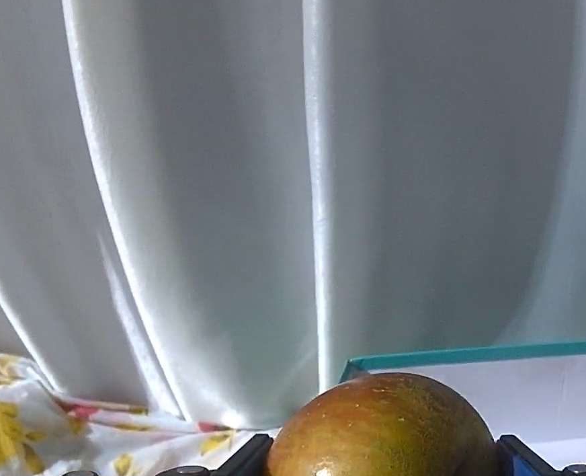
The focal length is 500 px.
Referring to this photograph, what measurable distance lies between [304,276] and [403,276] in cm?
8.1

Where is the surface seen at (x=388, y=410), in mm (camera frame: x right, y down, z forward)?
(21, 38, 105)

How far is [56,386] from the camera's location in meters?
0.469

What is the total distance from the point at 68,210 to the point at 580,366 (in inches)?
17.48

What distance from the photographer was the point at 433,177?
1.228 feet

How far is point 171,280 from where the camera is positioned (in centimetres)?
39.5

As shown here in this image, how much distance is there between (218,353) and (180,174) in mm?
162

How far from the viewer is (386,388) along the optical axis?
112 mm

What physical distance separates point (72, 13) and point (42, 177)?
0.149 m

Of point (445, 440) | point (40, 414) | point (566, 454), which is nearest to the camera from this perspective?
point (445, 440)

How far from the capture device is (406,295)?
416mm

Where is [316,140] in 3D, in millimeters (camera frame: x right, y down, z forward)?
(15, -67, 340)

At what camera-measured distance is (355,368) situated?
379 millimetres

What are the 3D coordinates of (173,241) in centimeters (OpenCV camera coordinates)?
(-9.3, 0.0, 38.3)

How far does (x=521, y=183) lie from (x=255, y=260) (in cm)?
22.5

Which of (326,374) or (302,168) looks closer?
(302,168)

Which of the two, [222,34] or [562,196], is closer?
[222,34]

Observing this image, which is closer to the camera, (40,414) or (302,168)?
(302,168)

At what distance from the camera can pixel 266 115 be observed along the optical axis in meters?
0.364

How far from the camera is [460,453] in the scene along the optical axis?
102 millimetres

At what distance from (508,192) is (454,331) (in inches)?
5.48

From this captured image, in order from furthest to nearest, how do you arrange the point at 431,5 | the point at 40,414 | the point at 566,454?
the point at 40,414, the point at 566,454, the point at 431,5

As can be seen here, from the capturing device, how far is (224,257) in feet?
1.303
